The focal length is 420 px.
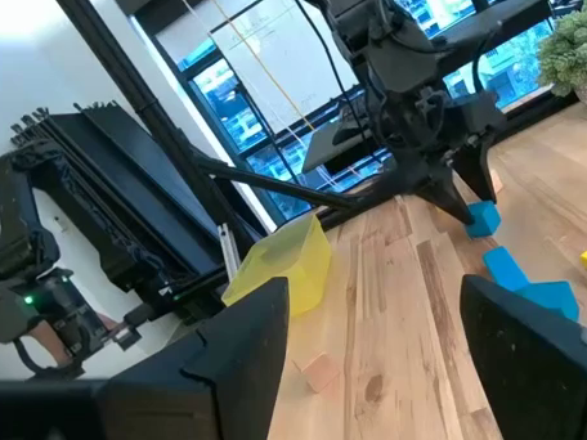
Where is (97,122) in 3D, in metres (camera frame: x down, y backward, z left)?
(-0.675, -3.065, 1.351)

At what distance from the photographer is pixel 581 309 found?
0.960ft

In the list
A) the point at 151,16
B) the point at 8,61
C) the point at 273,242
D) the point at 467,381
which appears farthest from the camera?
the point at 151,16

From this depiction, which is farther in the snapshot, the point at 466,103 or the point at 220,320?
the point at 466,103

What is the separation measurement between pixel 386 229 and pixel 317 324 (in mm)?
203

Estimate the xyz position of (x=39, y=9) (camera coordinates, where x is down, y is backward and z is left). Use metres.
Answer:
(-1.450, -3.078, 1.738)

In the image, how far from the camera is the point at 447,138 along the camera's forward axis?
421 millimetres

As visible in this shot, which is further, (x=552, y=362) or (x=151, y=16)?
(x=151, y=16)

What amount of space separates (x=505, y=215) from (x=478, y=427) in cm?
28.2

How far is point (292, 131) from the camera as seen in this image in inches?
139.28

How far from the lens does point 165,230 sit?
9.927 ft

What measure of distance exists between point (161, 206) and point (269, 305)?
3191 millimetres

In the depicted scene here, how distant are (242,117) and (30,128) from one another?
1.560m

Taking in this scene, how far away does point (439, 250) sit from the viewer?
19.20 inches

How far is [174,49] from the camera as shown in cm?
360.1

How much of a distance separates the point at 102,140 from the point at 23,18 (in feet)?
2.970

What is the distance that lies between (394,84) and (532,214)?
213mm

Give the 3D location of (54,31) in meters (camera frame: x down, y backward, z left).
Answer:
(-1.311, -3.092, 1.646)

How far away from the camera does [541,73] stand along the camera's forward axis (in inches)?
22.60

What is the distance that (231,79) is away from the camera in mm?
3543

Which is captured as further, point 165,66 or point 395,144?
point 165,66

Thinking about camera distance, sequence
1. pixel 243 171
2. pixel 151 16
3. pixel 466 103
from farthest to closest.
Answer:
pixel 151 16, pixel 243 171, pixel 466 103

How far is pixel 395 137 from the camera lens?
1.424 ft
